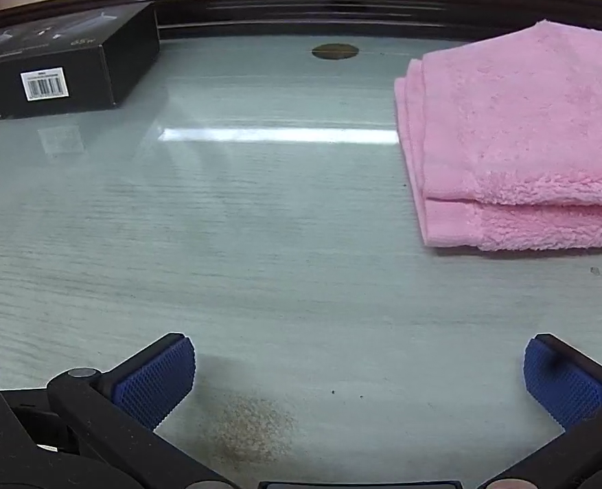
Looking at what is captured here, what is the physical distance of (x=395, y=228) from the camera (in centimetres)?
21.2

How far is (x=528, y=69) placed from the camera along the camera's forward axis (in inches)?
10.03

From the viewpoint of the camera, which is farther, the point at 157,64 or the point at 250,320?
the point at 157,64

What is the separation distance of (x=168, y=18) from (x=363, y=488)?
1.404ft

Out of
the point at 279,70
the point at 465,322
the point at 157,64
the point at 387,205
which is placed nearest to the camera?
the point at 465,322

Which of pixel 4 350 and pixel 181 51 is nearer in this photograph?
pixel 4 350

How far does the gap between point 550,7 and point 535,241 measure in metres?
0.261

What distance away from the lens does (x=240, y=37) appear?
16.02 inches

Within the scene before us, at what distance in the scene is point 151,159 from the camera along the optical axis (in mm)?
267

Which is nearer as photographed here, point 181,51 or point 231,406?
point 231,406

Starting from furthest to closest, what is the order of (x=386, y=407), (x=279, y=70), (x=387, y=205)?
(x=279, y=70)
(x=387, y=205)
(x=386, y=407)

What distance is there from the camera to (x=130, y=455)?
0.235 feet

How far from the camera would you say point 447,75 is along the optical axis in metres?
0.267

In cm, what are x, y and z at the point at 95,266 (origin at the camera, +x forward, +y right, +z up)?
(20.7, -8.8, -1.0)

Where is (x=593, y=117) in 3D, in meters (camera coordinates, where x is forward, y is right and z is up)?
(0.213, 0.140, 0.061)

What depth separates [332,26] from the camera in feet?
1.267

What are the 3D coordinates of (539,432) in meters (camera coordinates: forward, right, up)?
(0.136, 0.071, -0.058)

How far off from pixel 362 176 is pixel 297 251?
58mm

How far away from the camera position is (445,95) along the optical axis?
0.250 meters

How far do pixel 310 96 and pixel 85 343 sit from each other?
204mm

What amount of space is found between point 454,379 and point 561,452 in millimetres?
89

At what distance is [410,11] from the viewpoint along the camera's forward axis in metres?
0.363

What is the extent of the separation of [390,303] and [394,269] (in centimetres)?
1.8
